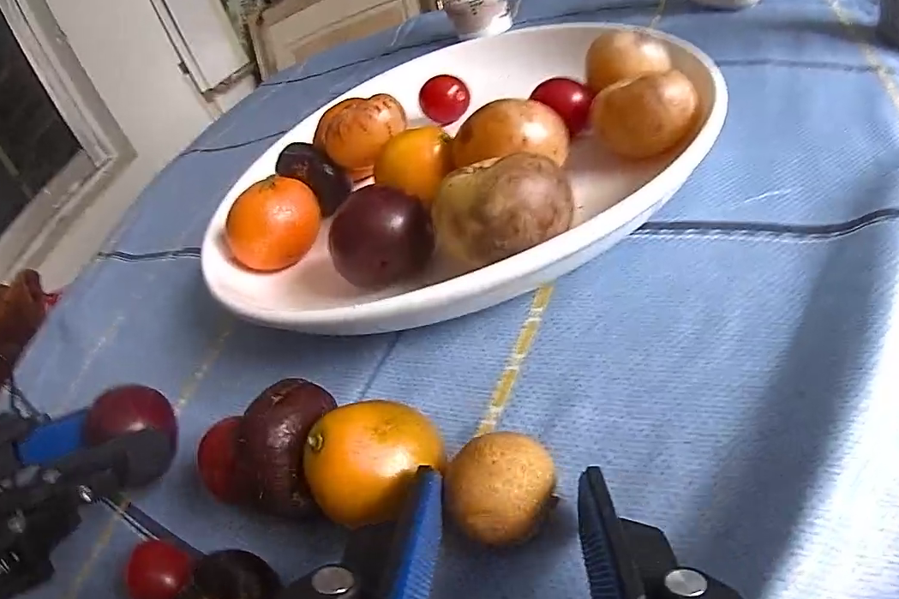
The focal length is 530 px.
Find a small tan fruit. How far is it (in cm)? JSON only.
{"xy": [500, 488], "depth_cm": 11.6}
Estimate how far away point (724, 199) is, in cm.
18.9
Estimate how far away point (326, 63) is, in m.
0.562
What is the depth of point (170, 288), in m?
0.298
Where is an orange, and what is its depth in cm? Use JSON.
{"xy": [372, 460], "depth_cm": 11.9}
